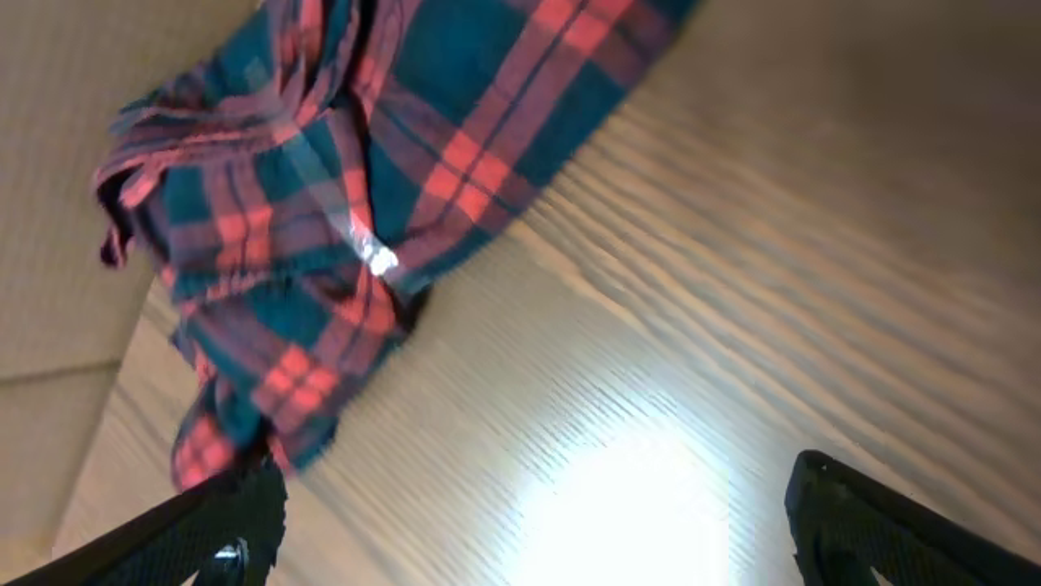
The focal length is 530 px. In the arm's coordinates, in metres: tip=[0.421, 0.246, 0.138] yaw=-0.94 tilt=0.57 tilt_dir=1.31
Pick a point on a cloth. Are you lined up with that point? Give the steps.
Cloth: pixel (316, 171)
Going straight down, the gripper lands at: (646, 365)
Offset right in the picture ≈ -0.143 m
Offset up in the picture ≈ 0.085 m
Picture right, in the arm's axes = (cos(yaw), sin(yaw)) = (cos(-0.94), sin(-0.94)) = (0.590, -0.808)
Picture up, in the arm's axes = (-sin(yaw), cos(yaw)) = (0.808, 0.590)
Move = offset right * picture right + offset up * picture up = -0.143 * (0.590, -0.808) + 0.085 * (0.808, 0.590) = (-0.016, 0.166) m
Goal = tip + move = (0.421, 0.246) + (-0.016, 0.166) = (0.405, 0.412) m
Length of the move = sqrt((-0.016)^2 + 0.166^2) = 0.167 m
Lined up (within 0.02 m)? 0.167 >= 0.02, so no
